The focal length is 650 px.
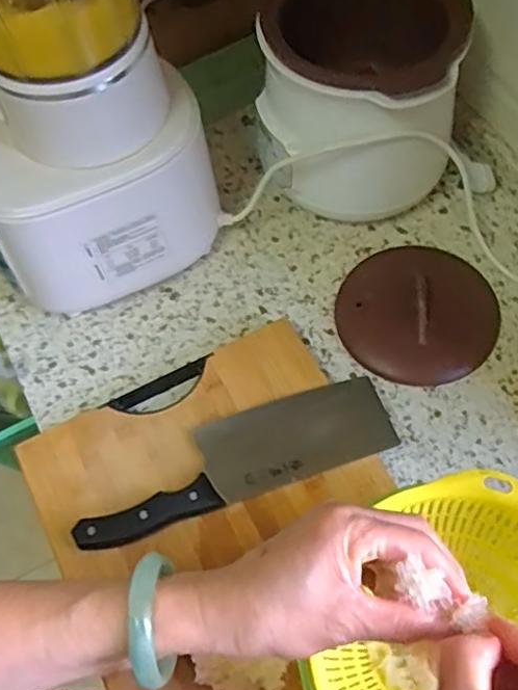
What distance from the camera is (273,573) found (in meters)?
0.306

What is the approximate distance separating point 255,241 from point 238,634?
1.705ft

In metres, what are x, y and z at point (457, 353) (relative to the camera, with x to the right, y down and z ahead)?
(0.202, 0.010, 0.648)

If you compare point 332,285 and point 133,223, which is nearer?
point 133,223

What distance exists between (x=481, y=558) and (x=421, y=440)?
133mm

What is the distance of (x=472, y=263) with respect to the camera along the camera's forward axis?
0.723 meters

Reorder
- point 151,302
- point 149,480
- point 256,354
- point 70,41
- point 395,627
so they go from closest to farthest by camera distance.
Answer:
point 395,627 < point 70,41 < point 149,480 < point 256,354 < point 151,302

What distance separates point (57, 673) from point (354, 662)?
0.807ft

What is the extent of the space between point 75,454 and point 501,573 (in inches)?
15.42

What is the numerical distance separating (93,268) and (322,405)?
263 mm

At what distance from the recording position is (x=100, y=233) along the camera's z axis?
2.049ft

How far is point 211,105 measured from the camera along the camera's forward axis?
901 mm

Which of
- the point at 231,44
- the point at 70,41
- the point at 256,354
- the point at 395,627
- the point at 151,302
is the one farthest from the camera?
the point at 231,44

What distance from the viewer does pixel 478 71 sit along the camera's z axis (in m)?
0.718

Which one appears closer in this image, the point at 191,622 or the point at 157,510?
the point at 191,622

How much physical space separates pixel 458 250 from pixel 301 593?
0.529 m

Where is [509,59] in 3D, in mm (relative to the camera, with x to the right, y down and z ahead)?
(262, -296, 685)

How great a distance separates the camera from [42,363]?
0.693 metres

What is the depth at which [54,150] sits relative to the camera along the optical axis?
0.602 meters

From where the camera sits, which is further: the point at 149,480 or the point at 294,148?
the point at 294,148

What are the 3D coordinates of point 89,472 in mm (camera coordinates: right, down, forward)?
(-154, 118, 600)

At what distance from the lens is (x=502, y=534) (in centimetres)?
49.3

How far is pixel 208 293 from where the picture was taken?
72.3 cm
